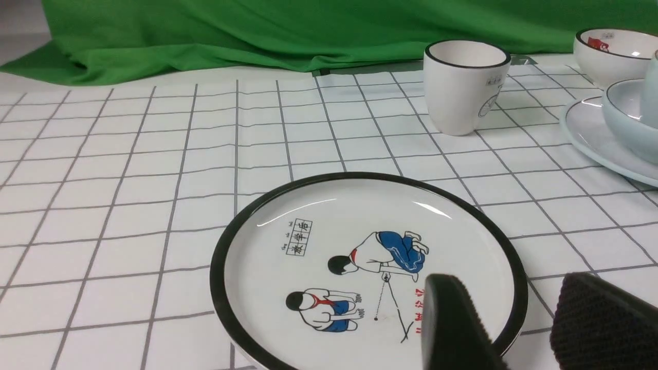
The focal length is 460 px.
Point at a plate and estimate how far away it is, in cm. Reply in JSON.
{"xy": [330, 250], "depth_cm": 32.1}
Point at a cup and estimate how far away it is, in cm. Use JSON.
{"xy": [462, 96], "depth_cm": 42.8}
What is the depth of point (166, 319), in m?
0.28
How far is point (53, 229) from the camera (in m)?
0.35
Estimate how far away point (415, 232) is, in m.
0.34
